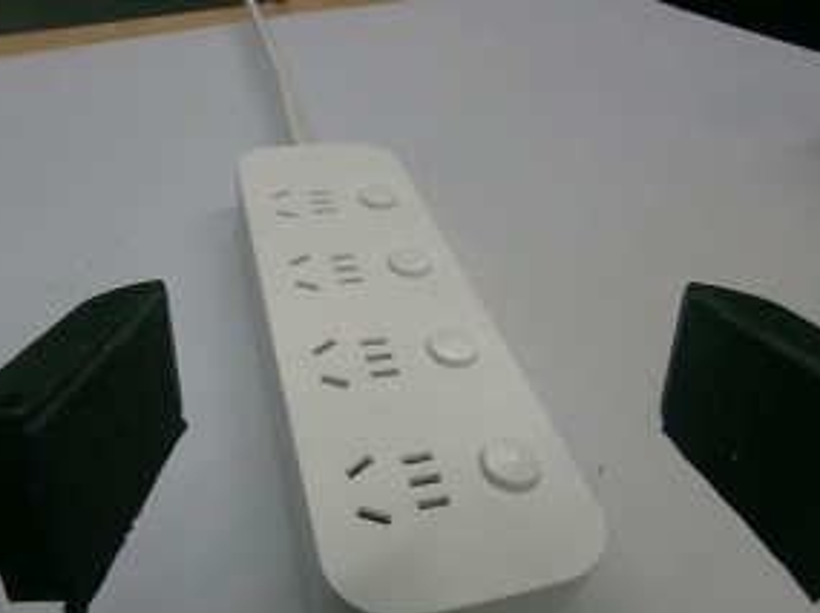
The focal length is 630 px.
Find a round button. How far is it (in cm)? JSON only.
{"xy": [507, 456], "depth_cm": 15.4}
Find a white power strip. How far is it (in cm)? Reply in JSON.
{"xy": [450, 522], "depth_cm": 14.2}
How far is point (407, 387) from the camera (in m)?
0.172
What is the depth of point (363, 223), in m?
0.230
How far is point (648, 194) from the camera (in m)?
0.332
